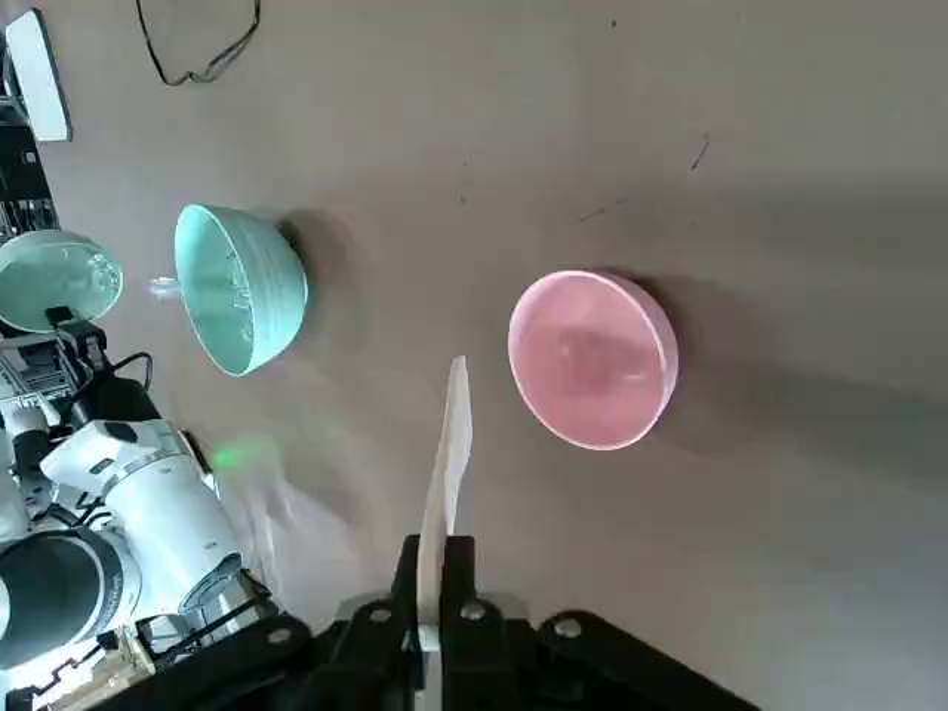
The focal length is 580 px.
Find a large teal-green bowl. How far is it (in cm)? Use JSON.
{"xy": [285, 288], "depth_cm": 62.5}
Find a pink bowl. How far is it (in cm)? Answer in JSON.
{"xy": [590, 341], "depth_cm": 41.4}
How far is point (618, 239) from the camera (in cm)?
38.8
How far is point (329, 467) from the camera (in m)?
0.783
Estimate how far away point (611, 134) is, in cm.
37.0
